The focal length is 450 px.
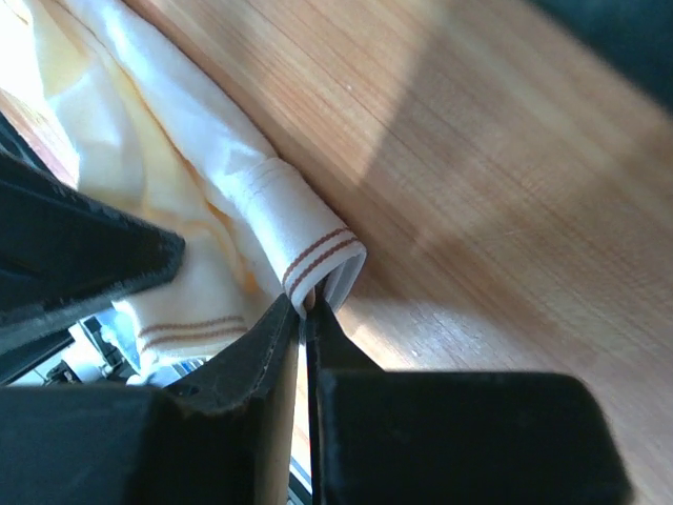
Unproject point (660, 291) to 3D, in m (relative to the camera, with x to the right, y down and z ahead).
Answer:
(0.054, 0.007, 0.076)

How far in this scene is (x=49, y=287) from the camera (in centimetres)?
10.7

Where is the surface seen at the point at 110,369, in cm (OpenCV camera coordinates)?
(-53.5, 27.8, 104.7)

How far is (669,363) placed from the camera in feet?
0.270

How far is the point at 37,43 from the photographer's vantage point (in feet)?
0.500

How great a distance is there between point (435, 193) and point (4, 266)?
0.101 m

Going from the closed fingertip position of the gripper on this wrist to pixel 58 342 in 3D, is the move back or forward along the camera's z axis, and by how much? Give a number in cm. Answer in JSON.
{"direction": "forward", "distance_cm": 95.7}

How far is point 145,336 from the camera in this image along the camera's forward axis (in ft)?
0.392

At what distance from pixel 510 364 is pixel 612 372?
2.4cm

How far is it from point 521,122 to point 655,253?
1.17 inches

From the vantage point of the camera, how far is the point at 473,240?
0.098 metres

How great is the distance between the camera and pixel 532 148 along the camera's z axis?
0.077m

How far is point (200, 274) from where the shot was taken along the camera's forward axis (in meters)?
0.134

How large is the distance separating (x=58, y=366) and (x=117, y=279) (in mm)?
1208

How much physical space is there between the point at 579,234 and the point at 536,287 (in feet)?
0.055

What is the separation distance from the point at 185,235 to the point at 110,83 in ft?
0.196

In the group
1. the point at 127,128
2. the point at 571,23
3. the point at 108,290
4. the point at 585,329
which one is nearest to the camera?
the point at 571,23

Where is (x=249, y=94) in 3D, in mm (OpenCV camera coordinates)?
(-24, -44, 124)

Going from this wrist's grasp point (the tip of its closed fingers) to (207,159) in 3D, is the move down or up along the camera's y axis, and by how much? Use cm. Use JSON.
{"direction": "up", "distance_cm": 4.5}

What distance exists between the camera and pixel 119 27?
0.453 ft

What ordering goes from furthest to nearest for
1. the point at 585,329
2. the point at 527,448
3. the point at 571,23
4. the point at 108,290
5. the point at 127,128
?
the point at 127,128 > the point at 108,290 > the point at 585,329 > the point at 571,23 > the point at 527,448

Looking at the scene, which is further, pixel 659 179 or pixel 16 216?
pixel 16 216

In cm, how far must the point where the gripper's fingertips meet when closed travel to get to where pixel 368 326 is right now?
2.3

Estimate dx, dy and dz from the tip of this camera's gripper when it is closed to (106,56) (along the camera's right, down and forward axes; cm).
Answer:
(-6.7, -8.4, 0.0)

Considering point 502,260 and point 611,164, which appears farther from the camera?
point 502,260

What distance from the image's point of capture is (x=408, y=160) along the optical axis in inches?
3.85

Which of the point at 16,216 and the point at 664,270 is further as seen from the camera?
the point at 16,216
